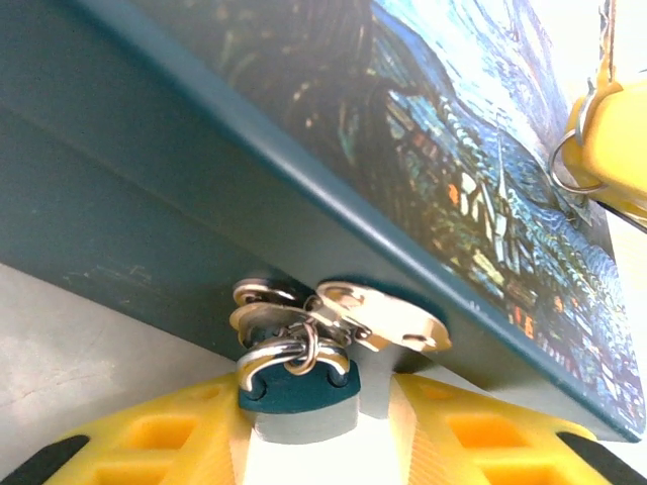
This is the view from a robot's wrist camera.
**Question:** Looking at this photo, what's the depth of the surface at <22, 441>, in metres? Answer in a sentence.
**Answer:** The surface at <22, 441> lies at roughly 0.073 metres from the camera.

**Question:** Not the pixel distance, the real one: how far is the hasp @ <379, 318> from the surface at <189, 377>, in metres? Answer in a sentence.
**Answer:** The direct distance between the hasp @ <379, 318> and the surface at <189, 377> works out to 0.061 metres.

**Question:** Find the depth of the hasp @ <379, 318>. Answer in metres. Answer in a sentence.
**Answer:** The distance from the camera to the hasp @ <379, 318> comes out to 0.056 metres.

